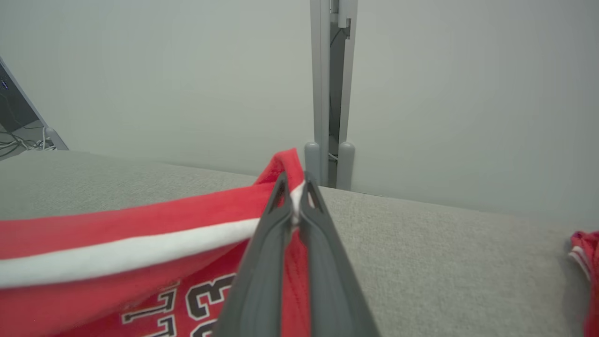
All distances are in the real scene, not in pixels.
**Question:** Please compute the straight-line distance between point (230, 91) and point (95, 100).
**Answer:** 491 mm

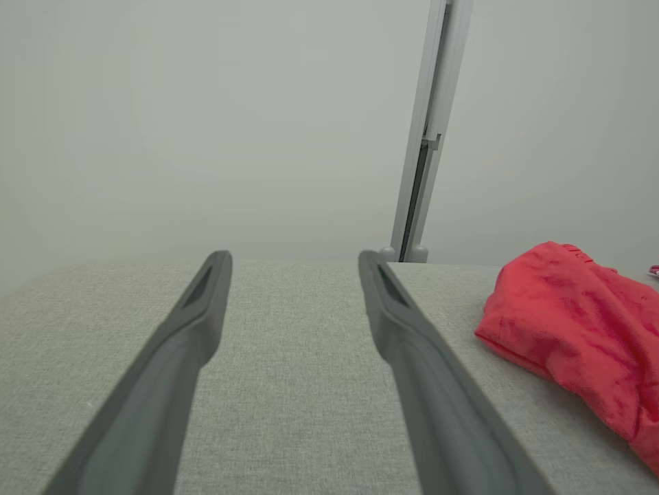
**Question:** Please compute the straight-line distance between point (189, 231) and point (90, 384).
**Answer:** 589 mm

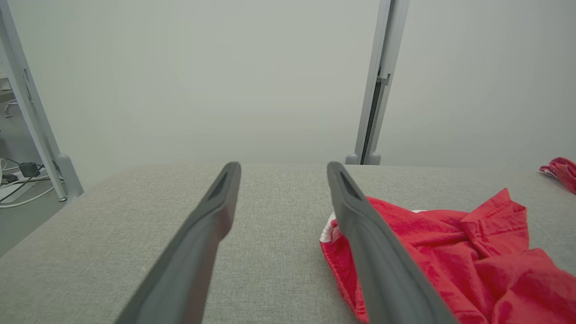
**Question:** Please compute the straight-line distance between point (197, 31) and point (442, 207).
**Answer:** 731 mm

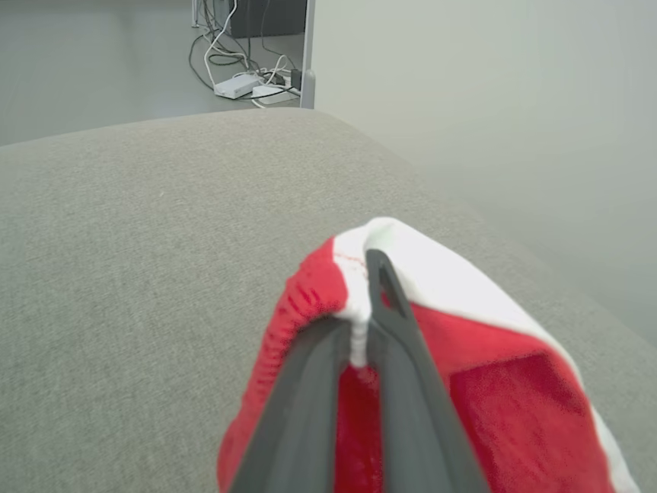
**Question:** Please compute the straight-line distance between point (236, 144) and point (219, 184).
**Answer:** 94 mm

